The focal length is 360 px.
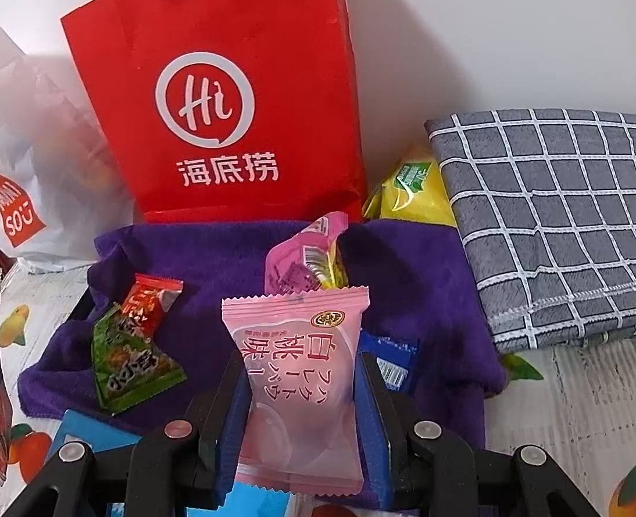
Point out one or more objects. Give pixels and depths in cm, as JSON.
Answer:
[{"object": "pink peach packet", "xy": [296, 370], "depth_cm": 11.0}, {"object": "purple towel", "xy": [413, 253], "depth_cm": 29.1}]

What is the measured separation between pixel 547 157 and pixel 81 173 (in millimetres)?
470

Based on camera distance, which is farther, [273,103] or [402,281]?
[402,281]

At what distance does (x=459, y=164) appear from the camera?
294mm

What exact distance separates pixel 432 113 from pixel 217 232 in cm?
25.6

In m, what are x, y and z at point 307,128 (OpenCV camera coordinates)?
(-0.007, -0.100, 0.262)

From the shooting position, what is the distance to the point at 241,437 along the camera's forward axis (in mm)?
88

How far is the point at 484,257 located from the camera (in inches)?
9.79

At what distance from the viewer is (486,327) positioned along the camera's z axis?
219 mm

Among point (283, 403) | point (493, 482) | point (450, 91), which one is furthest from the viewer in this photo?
point (450, 91)

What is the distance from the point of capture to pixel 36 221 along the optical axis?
30.4 cm

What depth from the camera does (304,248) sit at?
0.759 feet

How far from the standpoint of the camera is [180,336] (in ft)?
0.911

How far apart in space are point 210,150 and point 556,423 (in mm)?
340

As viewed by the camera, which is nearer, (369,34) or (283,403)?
(283,403)

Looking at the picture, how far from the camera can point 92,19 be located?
197 millimetres

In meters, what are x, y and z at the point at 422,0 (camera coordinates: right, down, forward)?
(0.104, -0.251, 0.272)

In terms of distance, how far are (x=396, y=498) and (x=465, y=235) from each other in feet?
0.776
